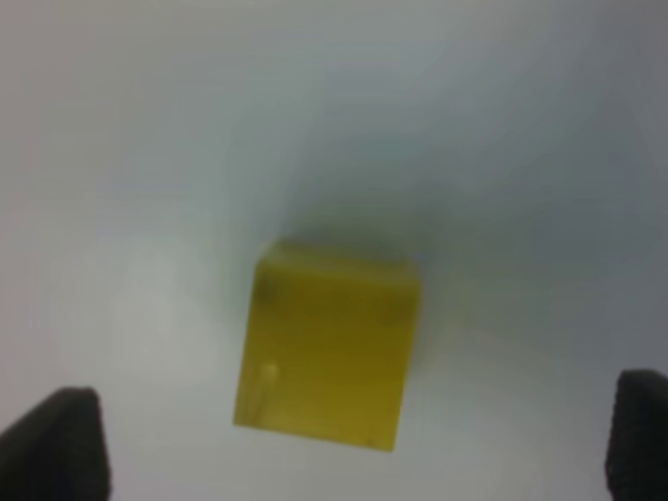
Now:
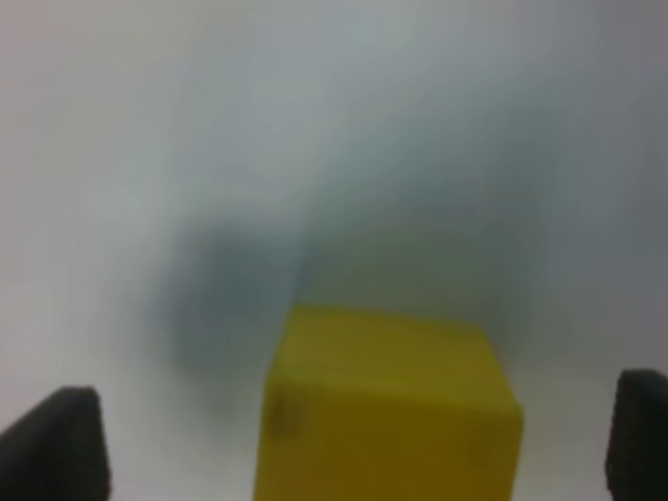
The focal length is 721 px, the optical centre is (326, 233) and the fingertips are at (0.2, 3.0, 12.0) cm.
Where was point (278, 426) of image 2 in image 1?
[262, 295]
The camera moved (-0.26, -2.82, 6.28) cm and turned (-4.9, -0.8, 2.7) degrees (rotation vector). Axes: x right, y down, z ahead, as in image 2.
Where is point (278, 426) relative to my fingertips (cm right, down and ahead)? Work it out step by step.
Match in image 1: (262, 295)
Lens distortion: small
With the camera's turn undone = (262, 295) rotated by (4.9, 0.8, -2.7) degrees = (274, 236)
Parallax in y = 236 − 426 = -190 px
Pixels from centre = 236 − 233 = 3 px
Depth = (focal length × move down − pixels from centre × move ahead) / parallax = (721 × (-2.82) − 3 × 6.28) / (-190) = (-2033.22 − 18.84) / (-190) = -2052.06 / (-190) = 10.8 cm
Right of the camera = (x − centre x) × depth / focal length = (278 − 326) × 10.8 / 721 = -0.7 cm
Down from the camera = (y − centre y) × depth / focal length = (426 − 233) × 10.8 / 721 = 2.9 cm
From the fingertips = (right, down, depth) − fingertips = (-0.7, 2.9, 10.8) − (0.2, 3.0, 12.0) = (-0.9, -0.1, -1.2) cm
Would the fingertips close on that exact spot? yes
